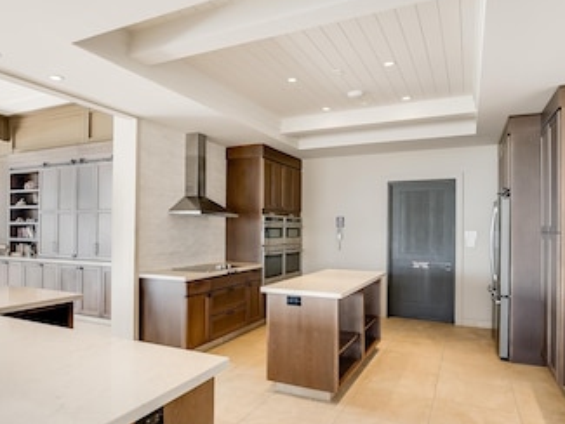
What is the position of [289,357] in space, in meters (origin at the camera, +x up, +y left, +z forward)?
(-1.19, -0.04, 3.47)

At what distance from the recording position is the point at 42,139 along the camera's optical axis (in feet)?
19.9

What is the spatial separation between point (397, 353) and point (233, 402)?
218cm

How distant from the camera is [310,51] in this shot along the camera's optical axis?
3.61 metres

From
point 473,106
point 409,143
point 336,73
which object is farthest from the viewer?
point 409,143

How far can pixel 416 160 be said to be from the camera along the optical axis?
21.3 feet

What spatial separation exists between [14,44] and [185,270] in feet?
9.79

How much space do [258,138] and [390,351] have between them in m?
3.05

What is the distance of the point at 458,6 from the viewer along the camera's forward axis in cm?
295

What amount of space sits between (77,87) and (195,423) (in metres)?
3.04

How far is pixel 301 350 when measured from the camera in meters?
3.44

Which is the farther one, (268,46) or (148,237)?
(148,237)

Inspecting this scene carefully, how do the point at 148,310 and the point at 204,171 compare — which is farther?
the point at 204,171

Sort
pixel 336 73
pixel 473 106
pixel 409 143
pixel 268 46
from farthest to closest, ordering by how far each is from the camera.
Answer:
pixel 409 143 → pixel 473 106 → pixel 336 73 → pixel 268 46

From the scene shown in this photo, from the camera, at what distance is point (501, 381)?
3.98 m

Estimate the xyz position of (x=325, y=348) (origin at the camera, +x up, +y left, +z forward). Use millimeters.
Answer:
(-1071, -321, 3356)

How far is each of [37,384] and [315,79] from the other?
3.75 metres

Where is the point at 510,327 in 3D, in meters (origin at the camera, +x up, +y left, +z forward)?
(-1.17, -2.28, 4.49)

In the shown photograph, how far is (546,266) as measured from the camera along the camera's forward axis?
415cm

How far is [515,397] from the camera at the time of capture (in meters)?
3.61

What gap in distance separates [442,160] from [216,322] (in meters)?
3.98

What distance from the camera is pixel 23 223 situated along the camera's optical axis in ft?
19.9

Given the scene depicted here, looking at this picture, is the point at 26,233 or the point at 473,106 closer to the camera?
the point at 473,106
